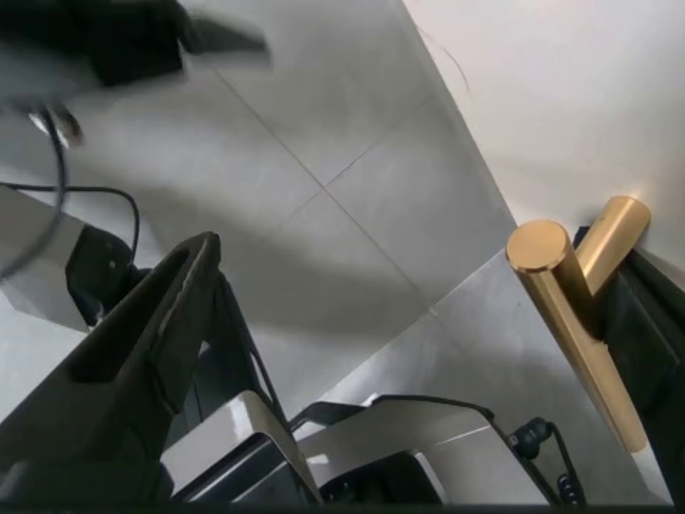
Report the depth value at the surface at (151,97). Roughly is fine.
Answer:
0.53 m
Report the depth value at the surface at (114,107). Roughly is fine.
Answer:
0.53 m
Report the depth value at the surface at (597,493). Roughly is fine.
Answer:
0.61 m
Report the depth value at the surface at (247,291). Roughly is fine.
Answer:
0.73 m
